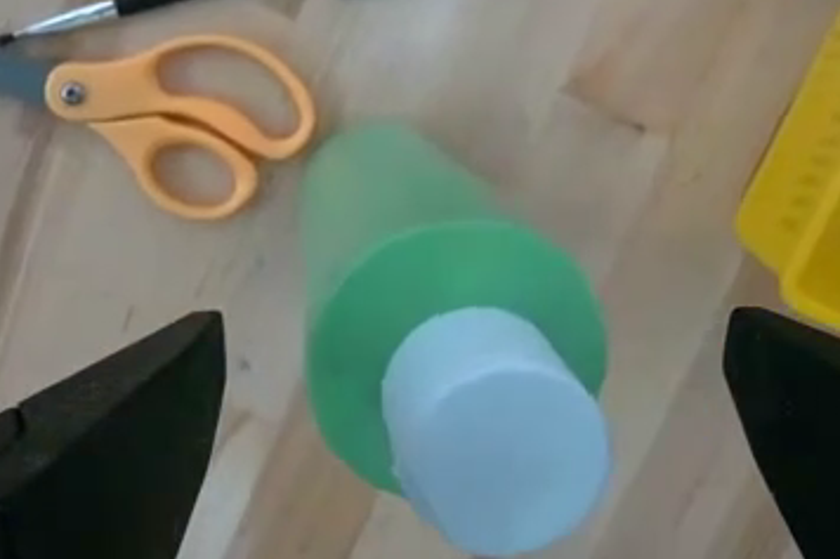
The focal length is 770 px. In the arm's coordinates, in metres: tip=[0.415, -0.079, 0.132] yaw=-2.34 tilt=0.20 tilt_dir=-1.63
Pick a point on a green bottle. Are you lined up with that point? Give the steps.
Green bottle: pixel (437, 354)
Going straight down, the gripper lands at: (478, 341)
Offset right in the image ≈ -0.008 m
Offset up in the image ≈ 0.002 m
Image right, in the arm's axes = (cos(yaw), sin(yaw)) = (cos(-2.34), sin(-2.34)) = (-0.696, -0.718)
Image up, in the arm's axes = (-sin(yaw), cos(yaw)) = (0.718, -0.696)
Move = offset right * image right + offset up * image up = -0.008 * (-0.696, -0.718) + 0.002 * (0.718, -0.696) = (0.007, 0.004) m
New position = tip + move = (0.415, -0.079) + (0.007, 0.004) = (0.422, -0.075) m
Distance to move = sqrt(0.007^2 + 0.004^2) = 0.008 m
Lined up (within 0.02 m)? 0.008 < 0.02, so yes
